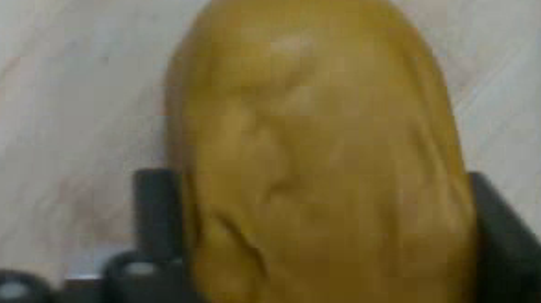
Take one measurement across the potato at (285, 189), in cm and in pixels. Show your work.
Actual span ~ 4.2 cm
Edge pixels: (182, 195), (467, 181)
Apparent span = sqrt((467 - 182)**2 + (195 - 181)**2) = 285 px
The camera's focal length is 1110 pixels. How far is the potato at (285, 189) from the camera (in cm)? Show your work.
Distance = focal length * actual span / apparent span = 1110 * 4.2 / 285 = 16.4 cm
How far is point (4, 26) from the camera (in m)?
0.237
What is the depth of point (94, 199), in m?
0.232
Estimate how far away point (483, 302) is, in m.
0.158
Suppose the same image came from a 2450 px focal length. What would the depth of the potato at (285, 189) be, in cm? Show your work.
Distance = focal length * actual span / apparent span = 2450 * 4.2 / 285 = 36.1 cm
